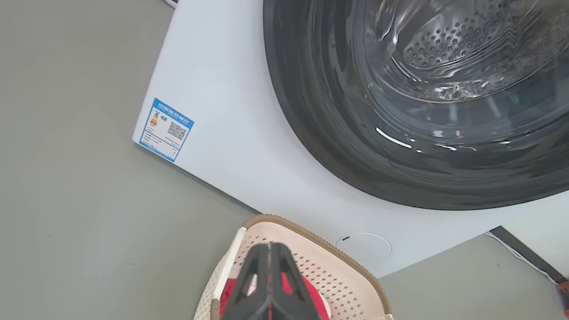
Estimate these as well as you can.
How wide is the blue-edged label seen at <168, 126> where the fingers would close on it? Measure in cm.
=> That'd be about 6.8 centimetres.
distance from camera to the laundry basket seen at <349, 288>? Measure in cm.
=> Roughly 56.6 centimetres from the viewpoint.
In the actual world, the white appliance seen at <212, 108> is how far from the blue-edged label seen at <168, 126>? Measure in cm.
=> Somewhere around 9.3 centimetres.
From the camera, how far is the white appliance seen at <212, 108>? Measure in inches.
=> I'd say 19.0 inches.
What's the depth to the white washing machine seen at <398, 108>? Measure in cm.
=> Looks like 43.1 centimetres.
